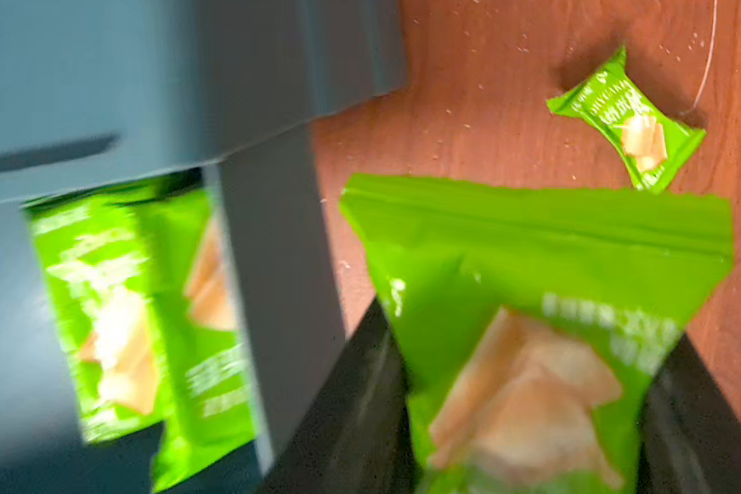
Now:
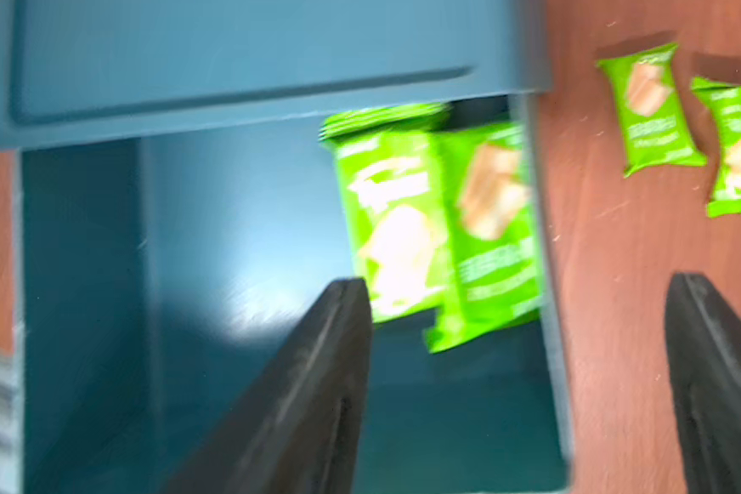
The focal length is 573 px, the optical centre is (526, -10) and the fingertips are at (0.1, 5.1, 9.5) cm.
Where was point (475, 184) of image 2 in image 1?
[206, 263]
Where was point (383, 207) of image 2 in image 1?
[100, 294]
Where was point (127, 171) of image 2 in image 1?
out of view
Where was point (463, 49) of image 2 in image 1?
[106, 110]
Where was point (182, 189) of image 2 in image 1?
out of view
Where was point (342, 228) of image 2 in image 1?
[51, 323]
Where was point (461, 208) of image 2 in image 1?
[189, 297]
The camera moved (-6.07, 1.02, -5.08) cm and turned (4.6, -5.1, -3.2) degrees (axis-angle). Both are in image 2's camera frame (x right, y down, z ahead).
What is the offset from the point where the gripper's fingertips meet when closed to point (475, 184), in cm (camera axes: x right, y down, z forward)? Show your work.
Same point in image 1: (206, 263)
Lens distortion: small
With the camera's turn undone = (206, 263) rotated by (-4.6, 5.1, 3.2) degrees = (243, 290)
Parallax in x = 243 − 475 = -232 px
Pixels from centre = 243 − 526 = -283 px
Depth = (focal length × move right − pixels from centre × move ahead) ÷ parallax = (573 × (-6.07) − (-283) × (-5.08)) ÷ (-232) = (-3478.11 − 1437.64) ÷ (-232) = -4915.75 ÷ (-232) = 21.2 cm
Right of the camera ≈ -1.9 cm
Down from the camera ≈ 6.7 cm
From the fingertips = (right, down, depth) − fingertips = (-1.9, 6.7, 21.2) − (0.1, 5.1, 9.5) = (-2.0, 1.6, 11.7) cm
Between the fingers? no
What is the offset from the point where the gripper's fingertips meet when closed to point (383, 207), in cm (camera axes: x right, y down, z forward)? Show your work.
Same point in image 1: (100, 294)
Lens distortion: small
With the camera's turn undone = (100, 294) rotated by (-4.6, 5.1, 3.2) degrees = (141, 311)
Parallax in x = 141 − 383 = -242 px
Pixels from centre = 141 − 526 = -385 px
Depth = (focal length × move right − pixels from centre × move ahead) ÷ parallax = (573 × (-6.07) − (-385) × (-5.08)) ÷ (-242) = (-3478.11 − 1955.8) ÷ (-242) = -5433.91 ÷ (-242) = 22.5 cm
Right of the camera ≈ -5.6 cm
Down from the camera ≈ 8.0 cm
From the fingertips = (right, down, depth) − fingertips = (-5.6, 8.0, 22.5) − (0.1, 5.1, 9.5) = (-5.7, 2.9, 13.0) cm
Between the fingers? no
